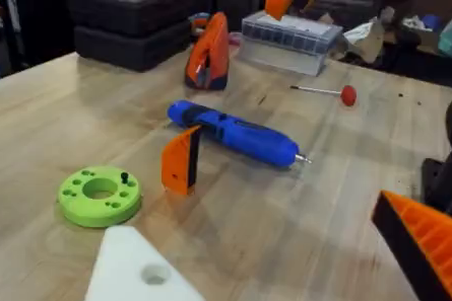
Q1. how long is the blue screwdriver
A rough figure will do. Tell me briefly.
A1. Approximately 22 centimetres.

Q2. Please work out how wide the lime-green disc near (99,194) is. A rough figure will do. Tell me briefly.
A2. 9 centimetres, roughly.

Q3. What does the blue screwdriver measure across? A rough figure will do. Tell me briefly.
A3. Just about 4 centimetres.

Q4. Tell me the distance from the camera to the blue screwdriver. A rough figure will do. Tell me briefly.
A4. Close to 49 centimetres.

